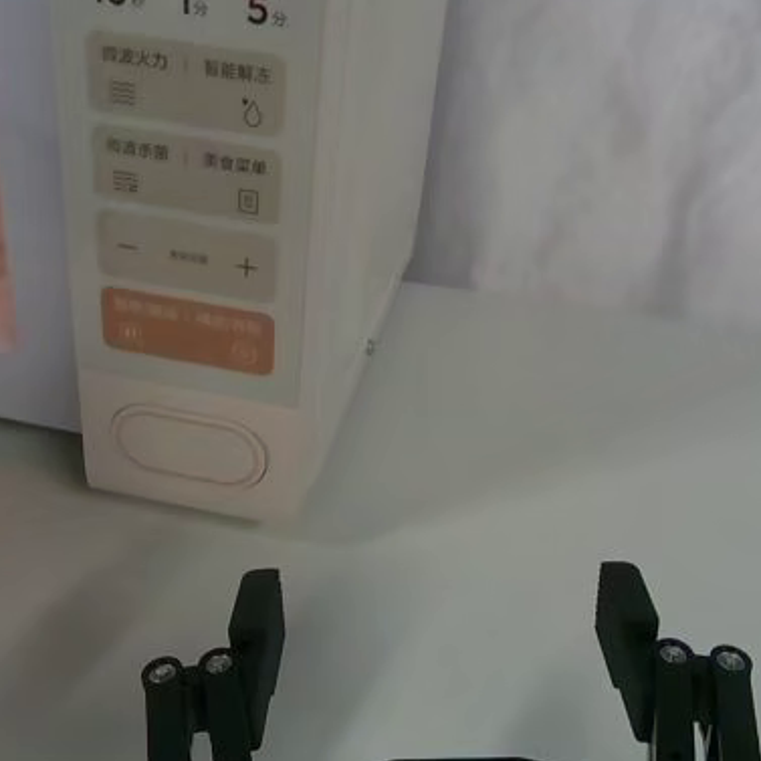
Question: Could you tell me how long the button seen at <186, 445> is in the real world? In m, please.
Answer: 0.056 m

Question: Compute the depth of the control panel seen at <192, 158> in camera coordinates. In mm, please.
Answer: 232 mm

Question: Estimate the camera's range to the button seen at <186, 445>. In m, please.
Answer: 0.279 m

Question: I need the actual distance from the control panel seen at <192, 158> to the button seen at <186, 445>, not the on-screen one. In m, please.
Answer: 0.103 m

